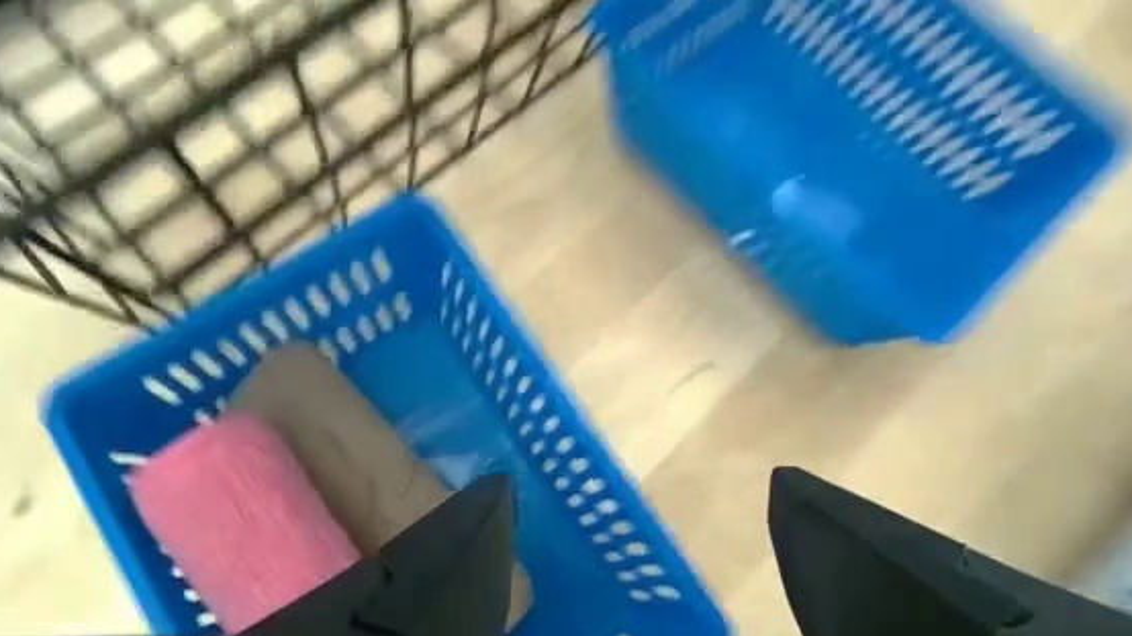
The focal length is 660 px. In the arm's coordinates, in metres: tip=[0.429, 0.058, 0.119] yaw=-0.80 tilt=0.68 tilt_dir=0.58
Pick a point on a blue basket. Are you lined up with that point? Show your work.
Blue basket: at (865, 140)
Going straight down, the gripper lands at: (563, 539)
Gap right in the picture ≈ 0.121 m
Gap up in the picture ≈ 0.157 m
Picture right, in the arm's axes = (cos(yaw), sin(yaw)) = (cos(-0.80), sin(-0.80)) = (0.697, -0.717)
Picture up, in the arm's axes = (-sin(yaw), cos(yaw)) = (0.717, 0.697)
Move = gap right × picture right + gap up × picture up = 0.121 × (0.697, -0.717) + 0.157 × (0.717, 0.697) = (0.197, 0.023) m
Target = tip + move = (0.429, 0.058) + (0.197, 0.023) = (0.626, 0.081) m
Distance to move = √(0.197² + 0.023²) = 0.198 m
Lined up (within 0.02 m)? 0.198 ≥ 0.02, so no
